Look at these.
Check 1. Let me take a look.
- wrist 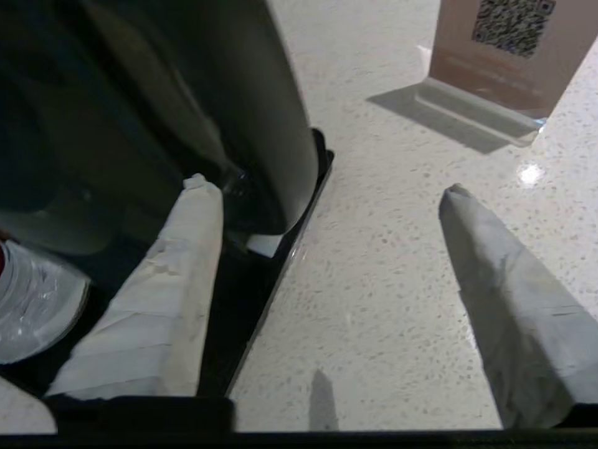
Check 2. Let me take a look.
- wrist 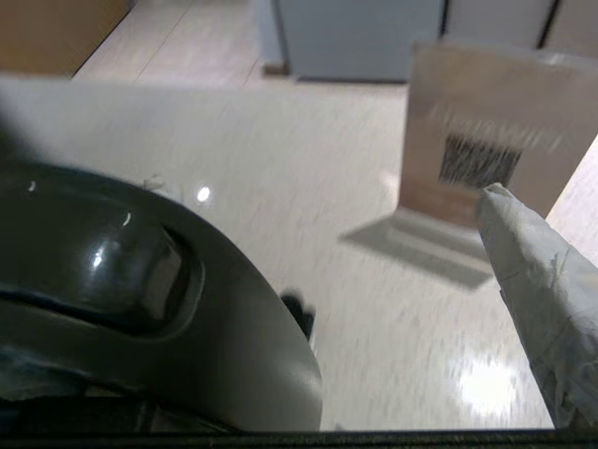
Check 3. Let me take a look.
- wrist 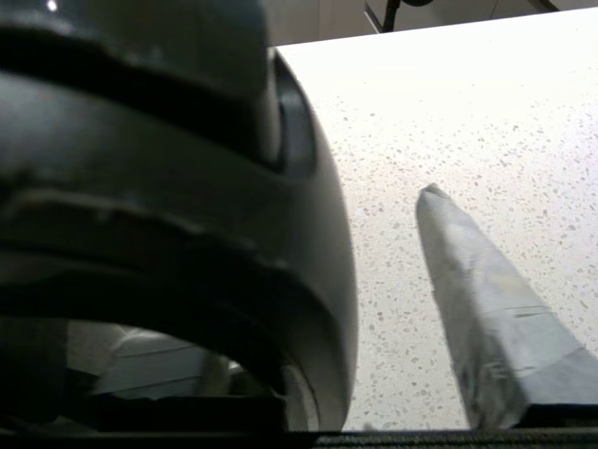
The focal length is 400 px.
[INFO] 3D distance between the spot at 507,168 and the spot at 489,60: 135 millimeters
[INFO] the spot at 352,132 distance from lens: 334 millimeters
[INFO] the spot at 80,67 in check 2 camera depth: 2032 millimeters
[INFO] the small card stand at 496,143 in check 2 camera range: 224 millimeters
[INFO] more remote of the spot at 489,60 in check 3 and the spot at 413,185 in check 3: the spot at 489,60 in check 3
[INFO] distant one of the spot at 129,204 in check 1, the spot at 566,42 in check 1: the spot at 566,42 in check 1
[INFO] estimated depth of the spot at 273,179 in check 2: 341 millimeters
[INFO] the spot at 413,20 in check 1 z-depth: 353 millimeters
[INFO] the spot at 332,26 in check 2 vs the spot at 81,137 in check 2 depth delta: 1011 millimeters
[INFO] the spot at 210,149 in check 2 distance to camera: 369 millimeters
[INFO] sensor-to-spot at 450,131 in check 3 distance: 328 millimeters
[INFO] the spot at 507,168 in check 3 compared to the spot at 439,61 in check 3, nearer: the spot at 507,168 in check 3
